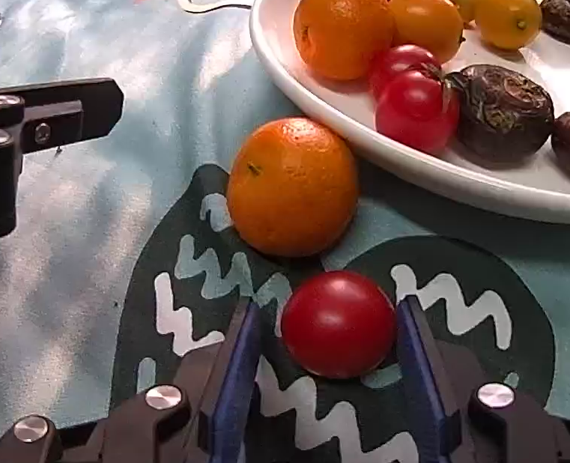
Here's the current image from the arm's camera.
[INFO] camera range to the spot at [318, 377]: 13.0 cm
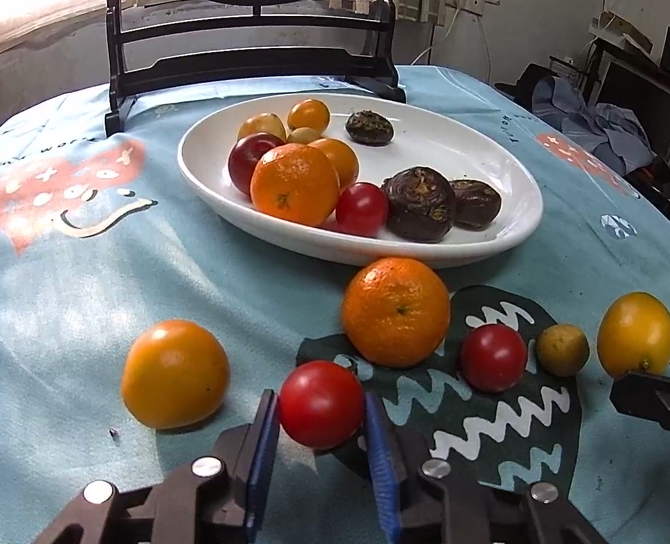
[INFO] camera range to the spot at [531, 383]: 15.2 cm
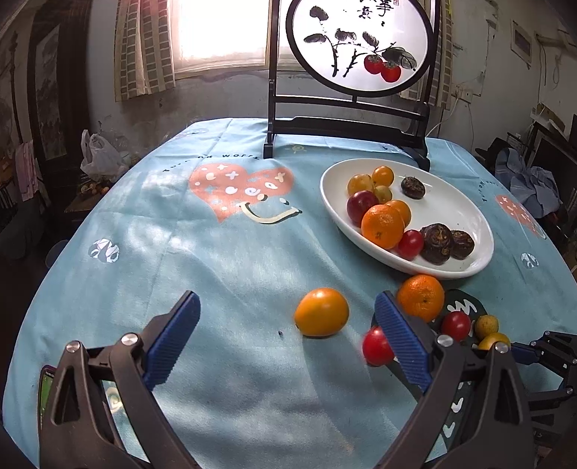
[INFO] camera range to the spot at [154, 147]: 104.6 cm
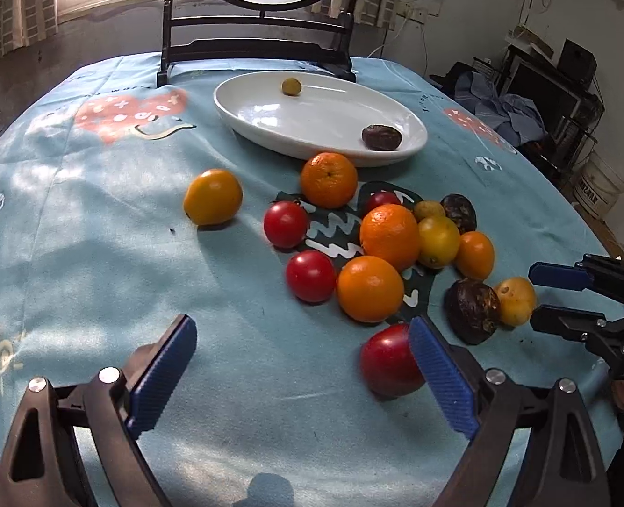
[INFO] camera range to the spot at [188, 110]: 29.9 cm
